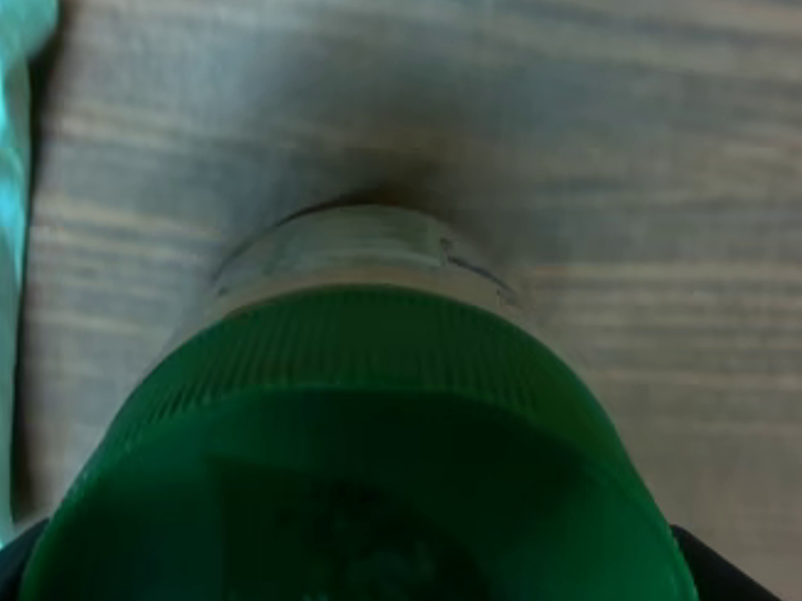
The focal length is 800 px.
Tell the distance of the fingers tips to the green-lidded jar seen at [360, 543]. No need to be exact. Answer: 3 cm.
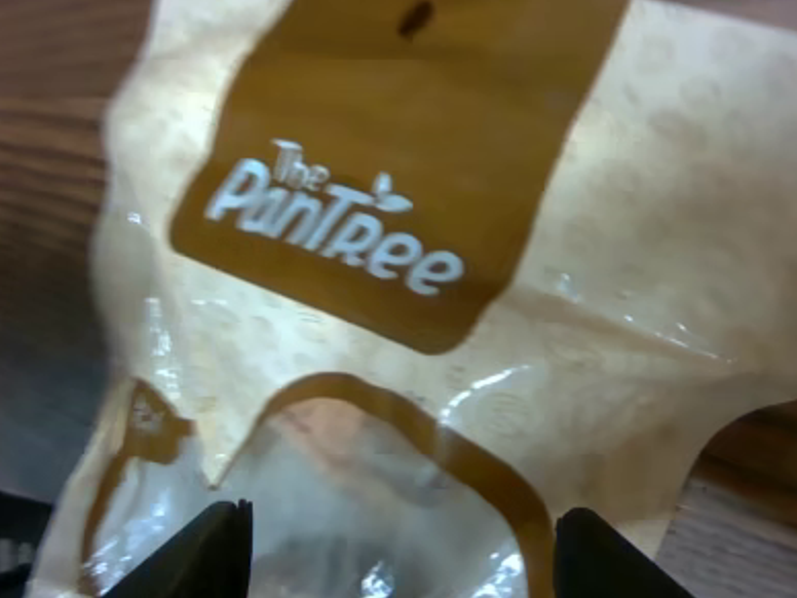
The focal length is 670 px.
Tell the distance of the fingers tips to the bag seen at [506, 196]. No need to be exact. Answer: 6 cm.
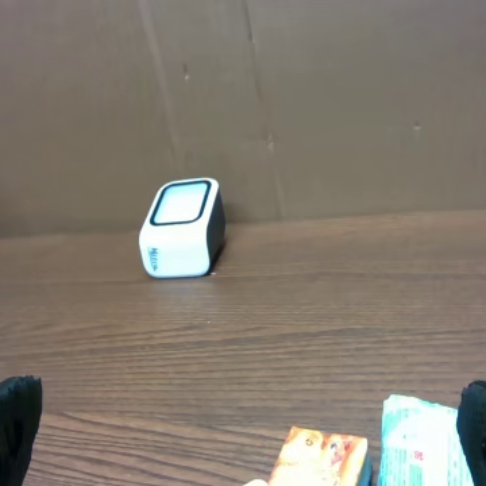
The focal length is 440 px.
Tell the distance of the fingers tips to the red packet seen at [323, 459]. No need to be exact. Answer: 19 cm.
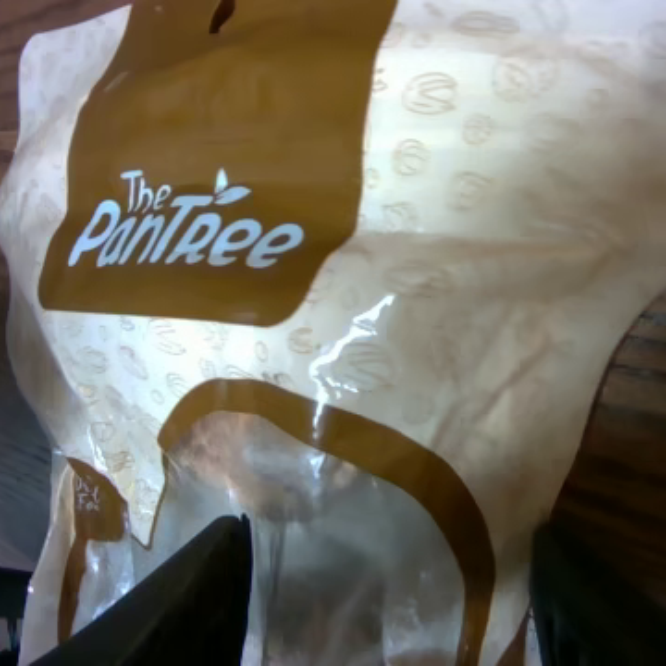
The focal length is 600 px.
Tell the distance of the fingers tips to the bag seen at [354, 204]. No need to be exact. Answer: 5 cm.
